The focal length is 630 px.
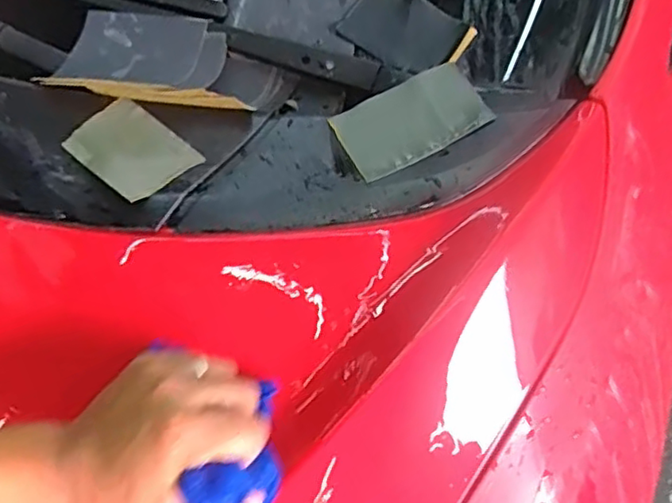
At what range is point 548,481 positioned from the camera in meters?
0.448

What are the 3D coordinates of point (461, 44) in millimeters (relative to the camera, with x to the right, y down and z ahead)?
(117, -192, 587)

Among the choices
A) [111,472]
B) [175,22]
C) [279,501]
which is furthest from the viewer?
[175,22]

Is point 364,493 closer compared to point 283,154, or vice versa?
point 364,493

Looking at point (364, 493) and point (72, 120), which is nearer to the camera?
point (364, 493)

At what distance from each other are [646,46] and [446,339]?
331 millimetres

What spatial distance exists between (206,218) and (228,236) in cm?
2.3

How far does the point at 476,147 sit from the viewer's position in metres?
0.501

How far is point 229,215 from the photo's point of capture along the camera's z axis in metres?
0.488

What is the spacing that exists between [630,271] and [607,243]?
0.037 meters

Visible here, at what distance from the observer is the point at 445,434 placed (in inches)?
17.13

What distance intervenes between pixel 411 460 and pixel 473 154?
0.237m

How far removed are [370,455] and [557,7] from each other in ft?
1.457

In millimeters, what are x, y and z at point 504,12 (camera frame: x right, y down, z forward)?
(158, -225, 594)

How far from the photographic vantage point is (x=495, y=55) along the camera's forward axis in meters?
0.585

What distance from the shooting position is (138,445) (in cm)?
34.6

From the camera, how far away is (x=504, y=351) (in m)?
0.460

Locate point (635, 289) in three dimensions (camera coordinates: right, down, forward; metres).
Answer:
(0.254, 0.032, 0.535)

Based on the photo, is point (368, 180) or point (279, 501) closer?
point (279, 501)

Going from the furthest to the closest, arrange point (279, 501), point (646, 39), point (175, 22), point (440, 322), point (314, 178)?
point (175, 22), point (646, 39), point (314, 178), point (440, 322), point (279, 501)

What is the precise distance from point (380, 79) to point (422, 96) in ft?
0.166

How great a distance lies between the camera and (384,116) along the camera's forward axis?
1.695ft

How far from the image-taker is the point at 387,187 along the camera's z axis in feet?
1.627
